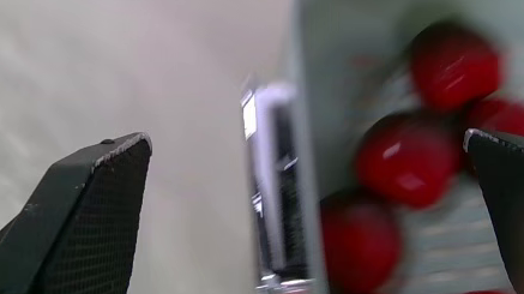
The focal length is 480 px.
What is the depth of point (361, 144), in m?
0.16
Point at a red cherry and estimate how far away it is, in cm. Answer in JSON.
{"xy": [455, 65], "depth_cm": 16.9}
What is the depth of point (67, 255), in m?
0.06
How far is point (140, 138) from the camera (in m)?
0.10
